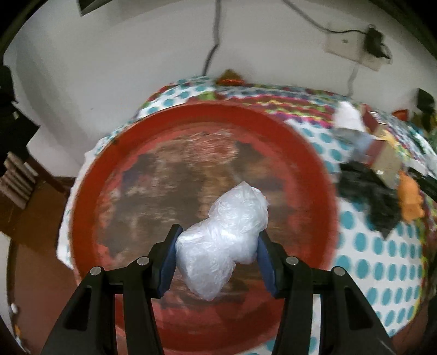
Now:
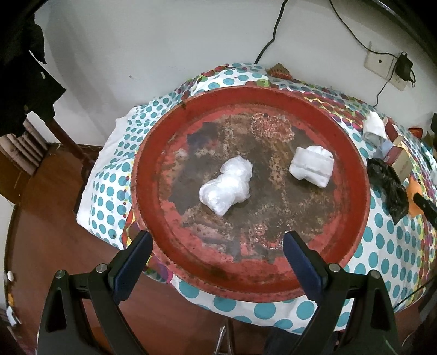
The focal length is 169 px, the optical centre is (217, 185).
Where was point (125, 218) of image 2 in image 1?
hidden
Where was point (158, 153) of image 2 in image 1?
[96, 196]
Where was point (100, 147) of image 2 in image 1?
hidden
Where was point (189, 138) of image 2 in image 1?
[124, 175]
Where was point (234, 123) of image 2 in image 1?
[167, 151]
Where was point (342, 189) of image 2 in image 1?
[302, 213]
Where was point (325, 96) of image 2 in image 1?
[286, 95]
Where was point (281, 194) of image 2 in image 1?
hidden
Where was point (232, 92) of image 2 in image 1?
[167, 115]
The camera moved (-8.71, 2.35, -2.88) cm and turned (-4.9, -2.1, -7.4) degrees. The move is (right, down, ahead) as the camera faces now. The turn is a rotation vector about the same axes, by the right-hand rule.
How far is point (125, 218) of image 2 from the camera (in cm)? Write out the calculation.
Match in image 1: hidden, so can't triangulate
Depth ≈ 35.3 cm
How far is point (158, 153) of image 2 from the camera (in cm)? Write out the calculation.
Match in image 1: (96, 196)
Lens distortion: too large to triangulate
Depth ≈ 24.8 cm
